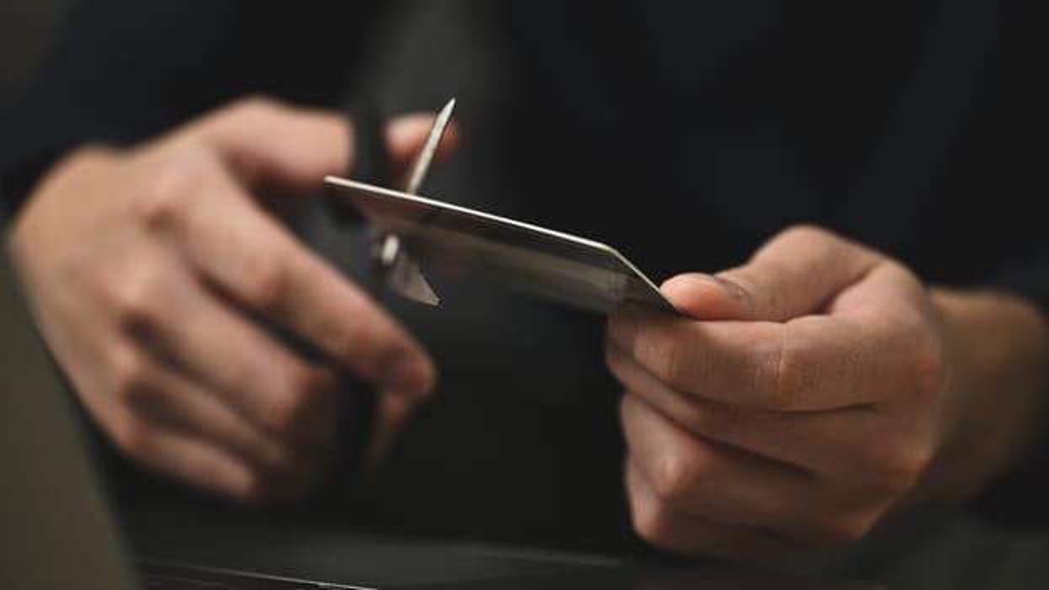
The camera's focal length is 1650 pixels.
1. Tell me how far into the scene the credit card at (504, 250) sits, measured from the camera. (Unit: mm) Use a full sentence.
Seen from the camera, the credit card at (504, 250) lies at a depth of 354mm.
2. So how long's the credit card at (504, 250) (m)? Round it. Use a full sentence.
The real-world length of the credit card at (504, 250) comes to approximately 0.08m.
